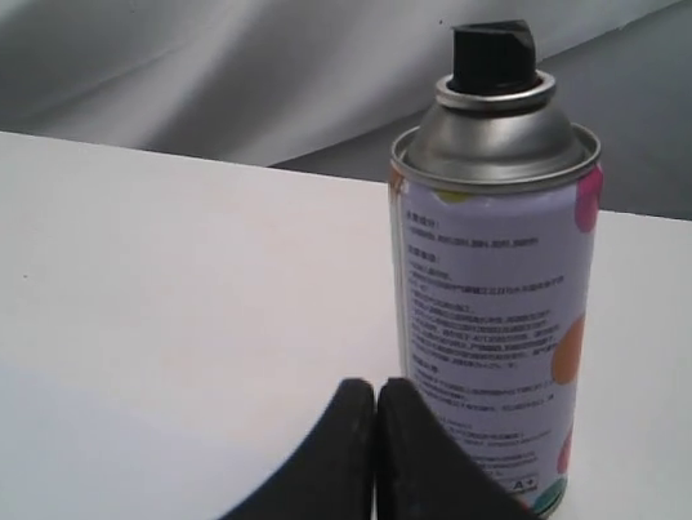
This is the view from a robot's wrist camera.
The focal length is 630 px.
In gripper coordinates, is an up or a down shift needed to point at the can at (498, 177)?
up
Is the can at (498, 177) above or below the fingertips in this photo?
above
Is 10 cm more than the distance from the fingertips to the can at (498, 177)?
yes
